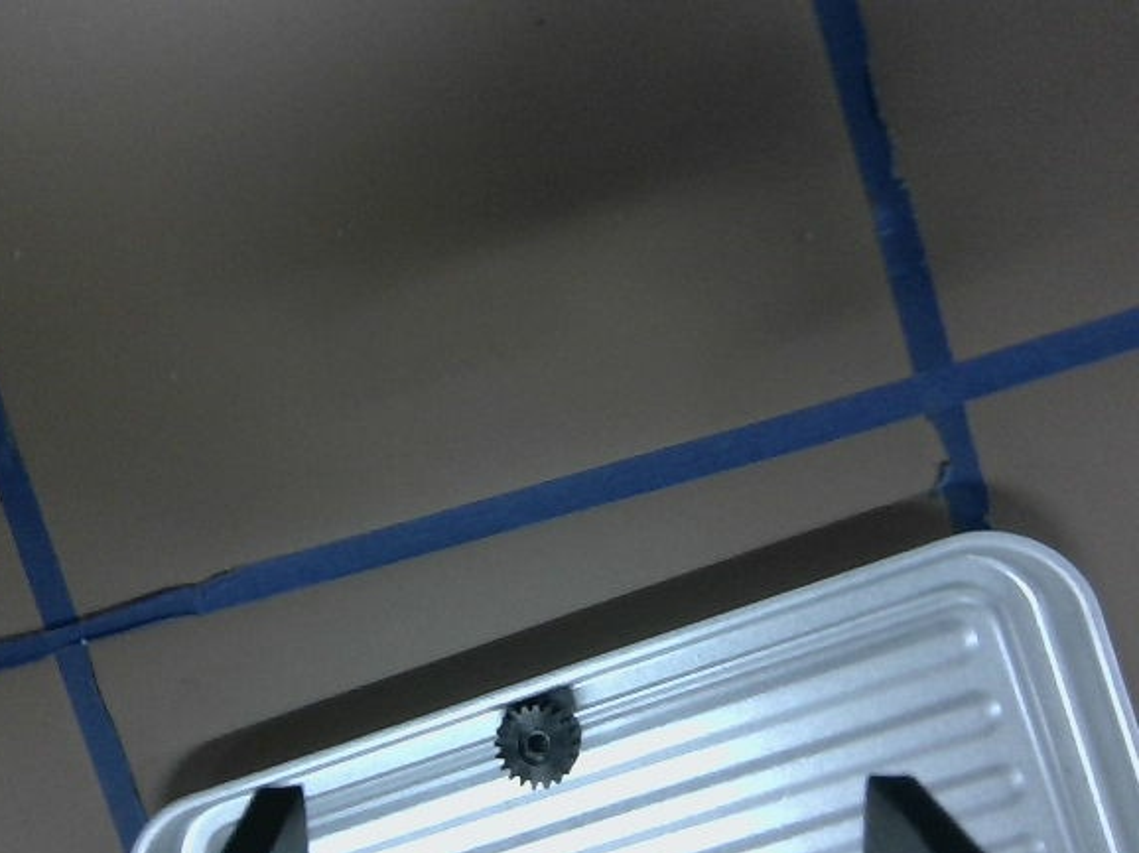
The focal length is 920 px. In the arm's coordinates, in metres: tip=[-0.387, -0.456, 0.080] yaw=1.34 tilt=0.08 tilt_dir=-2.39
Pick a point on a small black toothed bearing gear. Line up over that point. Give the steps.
Small black toothed bearing gear: pixel (536, 739)
Going straight down, the gripper lands at: (579, 678)
Gap right in the image ~ -0.011 m
Gap up in the image ~ -0.015 m
Image right, in the arm's axes = (cos(yaw), sin(yaw)) = (cos(1.34), sin(1.34)) = (0.229, 0.973)
Image up, in the arm's axes = (-sin(yaw), cos(yaw)) = (-0.973, 0.229)
Move = gap right * image right + gap up * image up = -0.011 * (0.229, 0.973) + (-0.015) * (-0.973, 0.229) = (0.012, -0.014) m
New position = tip + move = (-0.387, -0.456) + (0.012, -0.014) = (-0.375, -0.470) m
Distance to move = sqrt(0.012**2 + (-0.014)**2) = 0.018 m
Lined up before the move (within 0.02 m)? 0.018 < 0.02, so yes
